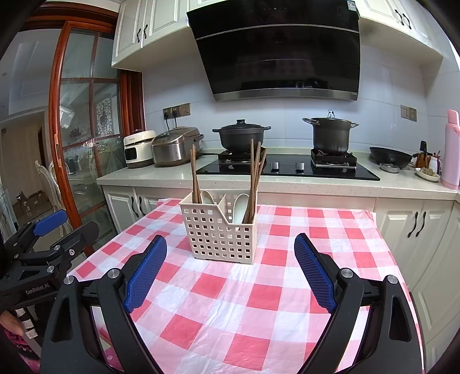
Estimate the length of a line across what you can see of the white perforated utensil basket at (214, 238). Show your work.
Physical span ~ 16.0 cm
Edge pixels: (218, 189), (218, 260)
Span in the image = 260 - 189 = 71 px
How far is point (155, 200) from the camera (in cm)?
83.6
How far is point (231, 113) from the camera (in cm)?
113.3
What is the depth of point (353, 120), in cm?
88.6
